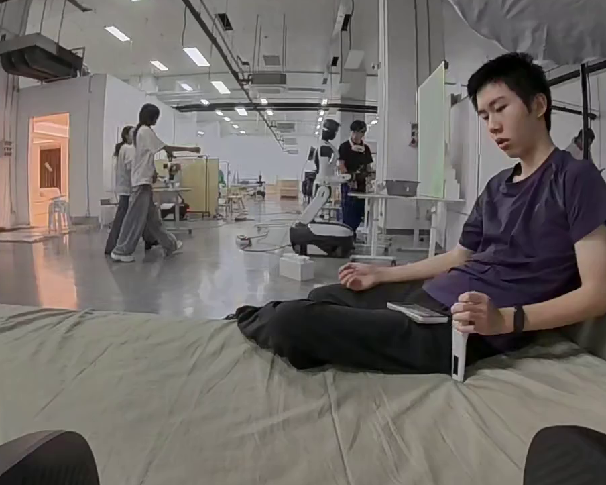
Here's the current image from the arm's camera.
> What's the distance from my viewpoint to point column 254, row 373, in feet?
approx. 2.3 ft
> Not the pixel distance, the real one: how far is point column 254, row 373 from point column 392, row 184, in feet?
approx. 11.3 ft
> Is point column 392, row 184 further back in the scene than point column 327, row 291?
yes
